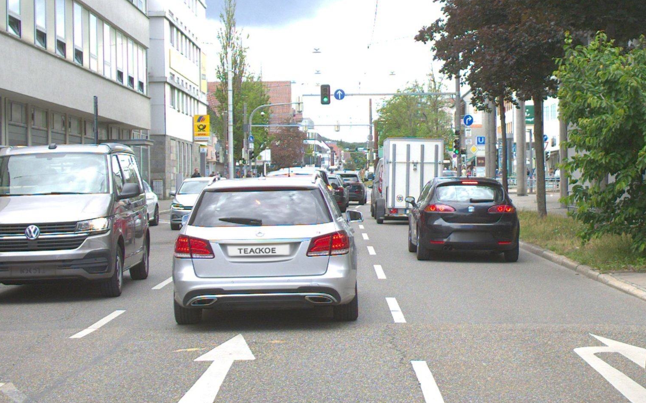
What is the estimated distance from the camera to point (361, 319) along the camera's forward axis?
1437cm

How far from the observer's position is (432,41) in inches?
1889

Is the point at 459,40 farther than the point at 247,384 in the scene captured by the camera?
Yes

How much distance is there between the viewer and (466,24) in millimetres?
38249

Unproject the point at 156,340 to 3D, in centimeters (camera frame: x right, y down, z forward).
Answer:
(-153, 127, 1349)

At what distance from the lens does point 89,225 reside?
60.0 ft

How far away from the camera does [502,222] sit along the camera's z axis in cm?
2416

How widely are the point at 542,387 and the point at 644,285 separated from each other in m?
9.58

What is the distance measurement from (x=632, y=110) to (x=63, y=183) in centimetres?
795

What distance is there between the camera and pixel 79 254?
18075 millimetres

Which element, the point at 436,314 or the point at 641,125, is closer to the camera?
the point at 436,314

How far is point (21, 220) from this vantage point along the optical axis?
18.2 meters

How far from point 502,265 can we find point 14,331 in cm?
1142

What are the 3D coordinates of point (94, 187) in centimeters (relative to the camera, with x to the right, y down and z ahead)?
(-295, -17, 1893)

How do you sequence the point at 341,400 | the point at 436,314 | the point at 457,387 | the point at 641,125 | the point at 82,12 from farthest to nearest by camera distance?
the point at 82,12, the point at 641,125, the point at 436,314, the point at 457,387, the point at 341,400

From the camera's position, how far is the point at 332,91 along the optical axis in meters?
76.4

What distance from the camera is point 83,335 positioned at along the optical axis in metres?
14.2

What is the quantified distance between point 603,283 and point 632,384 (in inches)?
390

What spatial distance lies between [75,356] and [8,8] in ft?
99.1

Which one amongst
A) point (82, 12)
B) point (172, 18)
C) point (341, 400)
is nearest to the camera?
point (341, 400)

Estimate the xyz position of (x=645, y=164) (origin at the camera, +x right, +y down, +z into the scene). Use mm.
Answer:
(4605, -520, 20794)

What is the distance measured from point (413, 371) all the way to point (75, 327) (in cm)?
495

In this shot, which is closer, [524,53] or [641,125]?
[641,125]
